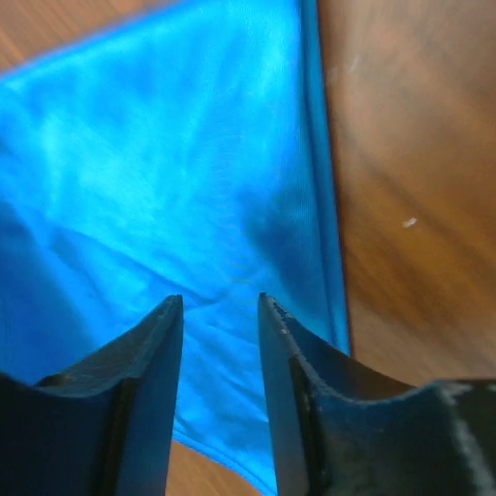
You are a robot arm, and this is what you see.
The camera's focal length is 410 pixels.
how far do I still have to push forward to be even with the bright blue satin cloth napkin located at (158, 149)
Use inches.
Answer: 2.9
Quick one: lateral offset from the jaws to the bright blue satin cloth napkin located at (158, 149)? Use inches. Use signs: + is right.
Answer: -1.1
